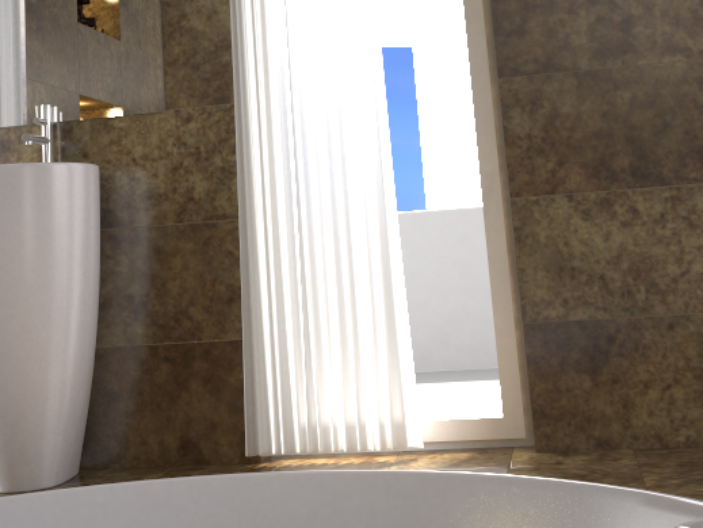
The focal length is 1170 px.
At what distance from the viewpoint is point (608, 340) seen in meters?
3.46

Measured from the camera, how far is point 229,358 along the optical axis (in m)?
3.65

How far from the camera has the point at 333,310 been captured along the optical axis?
3.59 metres

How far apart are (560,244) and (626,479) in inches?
28.0

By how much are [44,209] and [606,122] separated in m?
1.64

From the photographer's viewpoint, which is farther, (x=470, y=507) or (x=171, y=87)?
(x=171, y=87)

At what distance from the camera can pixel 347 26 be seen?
356cm

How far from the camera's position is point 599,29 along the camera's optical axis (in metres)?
3.44

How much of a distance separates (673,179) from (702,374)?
540mm

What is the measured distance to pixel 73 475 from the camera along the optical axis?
361 cm

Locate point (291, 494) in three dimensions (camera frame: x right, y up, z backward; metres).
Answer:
(-0.11, -0.40, -2.22)

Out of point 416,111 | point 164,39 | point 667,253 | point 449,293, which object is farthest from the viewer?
point 416,111

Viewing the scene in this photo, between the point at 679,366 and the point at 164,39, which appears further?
the point at 164,39

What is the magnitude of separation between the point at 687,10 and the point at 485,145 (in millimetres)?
721

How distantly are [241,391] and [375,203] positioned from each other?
695 millimetres

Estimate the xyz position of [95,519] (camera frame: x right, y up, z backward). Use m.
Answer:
(-0.46, -0.44, -2.20)

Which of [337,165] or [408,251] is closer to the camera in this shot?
[337,165]

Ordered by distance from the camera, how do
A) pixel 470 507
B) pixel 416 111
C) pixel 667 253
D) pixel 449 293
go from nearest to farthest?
pixel 470 507 → pixel 667 253 → pixel 449 293 → pixel 416 111

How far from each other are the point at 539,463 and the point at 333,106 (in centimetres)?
117

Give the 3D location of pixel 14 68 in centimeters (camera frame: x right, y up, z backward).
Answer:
(-110, 63, -375)

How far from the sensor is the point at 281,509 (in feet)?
7.25

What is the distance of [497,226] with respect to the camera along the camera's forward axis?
361cm

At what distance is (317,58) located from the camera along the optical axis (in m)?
3.58
